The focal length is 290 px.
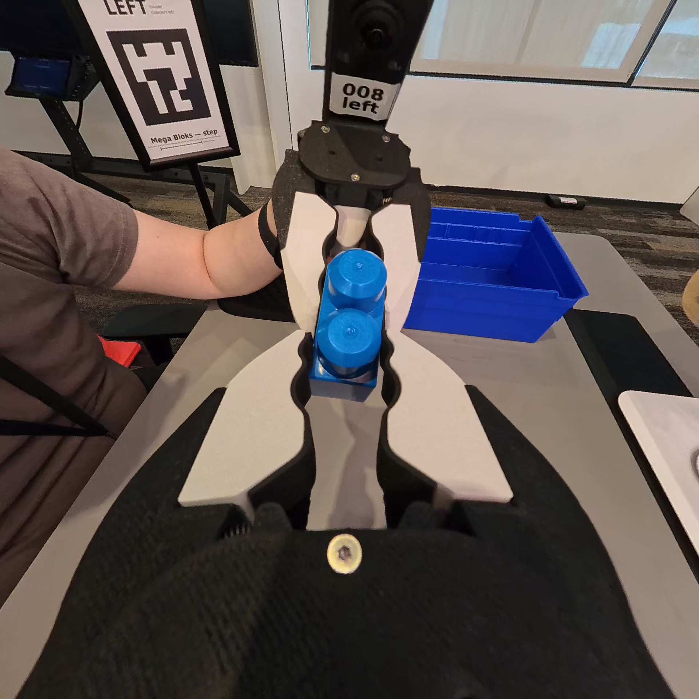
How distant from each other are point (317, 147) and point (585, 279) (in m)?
0.59

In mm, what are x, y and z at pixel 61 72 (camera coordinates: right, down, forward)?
(-1101, -1058, 1121)

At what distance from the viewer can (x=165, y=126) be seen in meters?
0.70

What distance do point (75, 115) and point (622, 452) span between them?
12.045 feet

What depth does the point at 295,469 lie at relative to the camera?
2.76 inches

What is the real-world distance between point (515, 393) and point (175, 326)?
2.004 ft

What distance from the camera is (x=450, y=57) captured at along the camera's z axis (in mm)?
2074

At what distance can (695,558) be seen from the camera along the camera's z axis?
0.27 m

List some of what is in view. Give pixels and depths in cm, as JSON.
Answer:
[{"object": "white wall", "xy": [529, 125], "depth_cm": 222.8}]

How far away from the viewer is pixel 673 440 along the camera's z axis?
33.8 cm

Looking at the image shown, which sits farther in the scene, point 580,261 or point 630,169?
point 630,169

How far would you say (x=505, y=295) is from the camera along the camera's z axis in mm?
367

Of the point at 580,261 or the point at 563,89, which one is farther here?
the point at 563,89

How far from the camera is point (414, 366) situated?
104 mm

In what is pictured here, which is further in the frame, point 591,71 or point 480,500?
point 591,71

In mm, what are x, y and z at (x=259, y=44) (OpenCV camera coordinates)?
(-555, -1874, 1800)

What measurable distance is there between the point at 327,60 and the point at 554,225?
2772 mm

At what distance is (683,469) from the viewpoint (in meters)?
0.32
